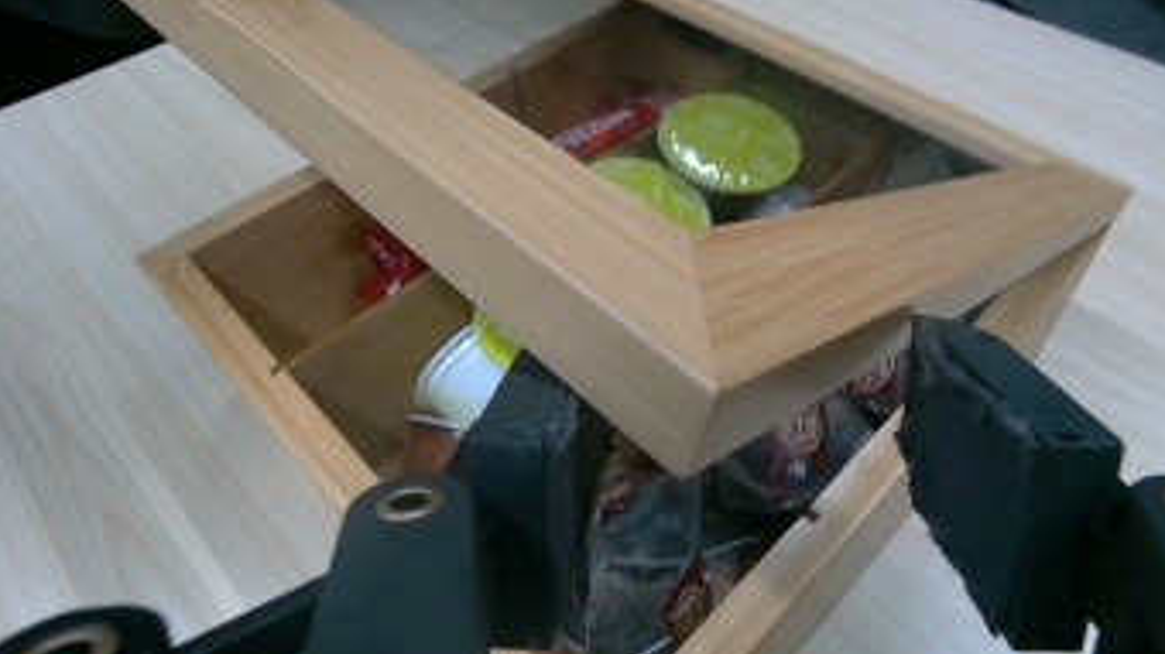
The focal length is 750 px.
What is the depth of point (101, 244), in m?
0.354
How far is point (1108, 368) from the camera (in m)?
0.297
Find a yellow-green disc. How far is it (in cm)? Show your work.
Pixel: (724, 138)
Opposite edges: (659, 143), (800, 143)
Span in the image = 800 - 659 = 141 px
Actual span ≈ 5.3 cm
Distance from the camera = focal length * actual span / span in the image = 750 * 5.3 / 141 = 28.2 cm
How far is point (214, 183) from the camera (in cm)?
38.2
